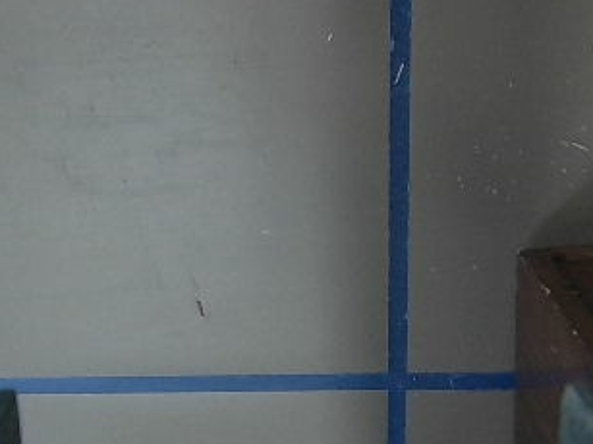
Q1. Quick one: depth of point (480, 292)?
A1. 0.470 metres

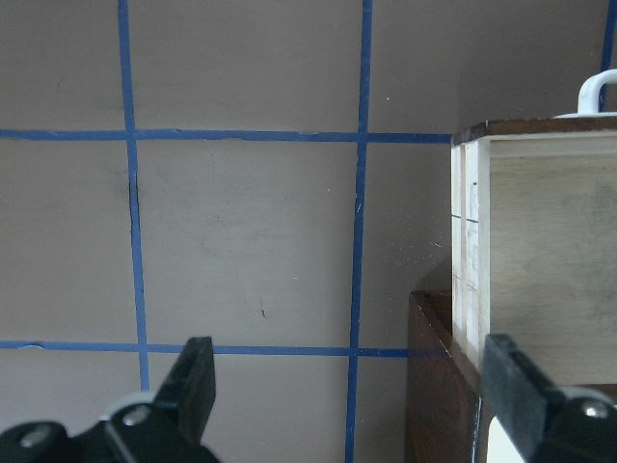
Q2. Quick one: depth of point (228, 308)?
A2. 0.500 metres

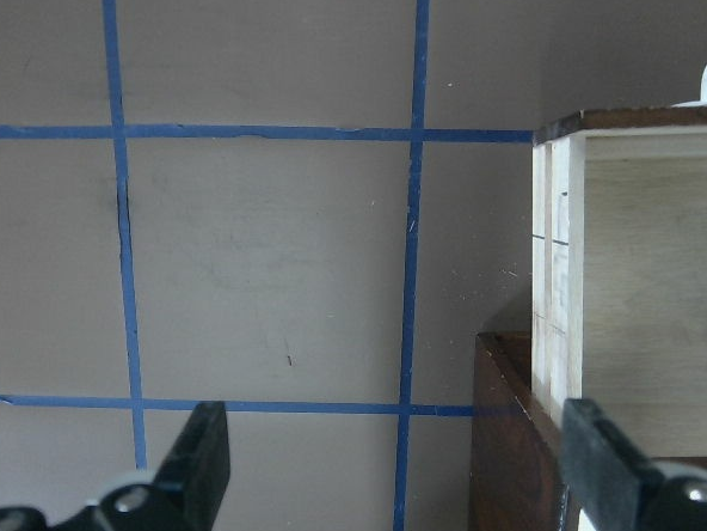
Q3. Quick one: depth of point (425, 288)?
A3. 0.472 metres

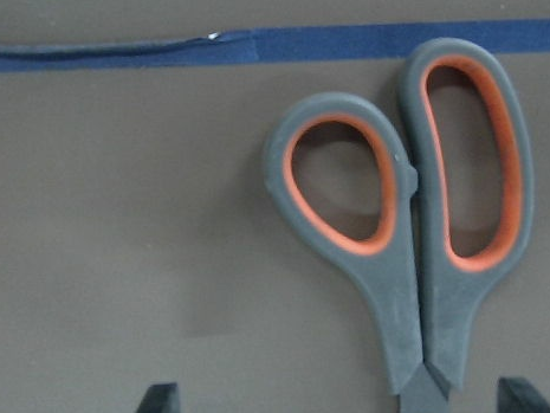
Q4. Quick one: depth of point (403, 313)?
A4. 0.164 metres

